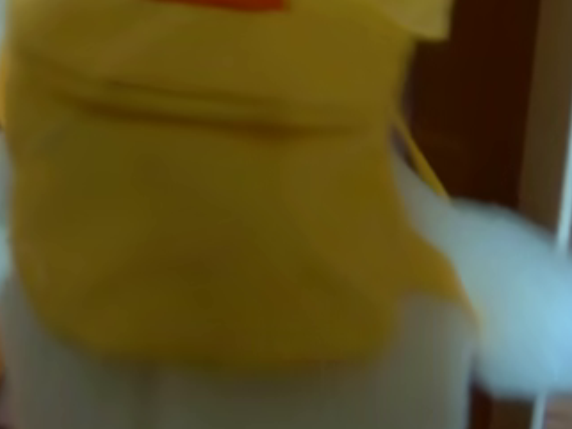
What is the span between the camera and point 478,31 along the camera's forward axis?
16.5cm

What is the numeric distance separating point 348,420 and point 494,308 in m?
0.03

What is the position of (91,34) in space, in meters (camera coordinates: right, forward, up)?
(-0.030, 0.086, 0.028)

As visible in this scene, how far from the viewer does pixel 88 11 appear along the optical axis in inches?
3.40

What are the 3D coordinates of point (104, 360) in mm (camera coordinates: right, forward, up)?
(-22, 69, -18)

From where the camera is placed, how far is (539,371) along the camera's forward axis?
0.288 ft

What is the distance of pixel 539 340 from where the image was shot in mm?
86

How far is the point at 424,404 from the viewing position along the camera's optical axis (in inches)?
2.82

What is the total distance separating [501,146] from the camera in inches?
6.69

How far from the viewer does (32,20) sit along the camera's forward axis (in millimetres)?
86

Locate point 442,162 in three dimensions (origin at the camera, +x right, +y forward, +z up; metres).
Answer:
(0.045, 0.173, 0.015)

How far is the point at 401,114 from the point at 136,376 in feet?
0.40

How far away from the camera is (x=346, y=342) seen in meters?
0.07

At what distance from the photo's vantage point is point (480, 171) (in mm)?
172
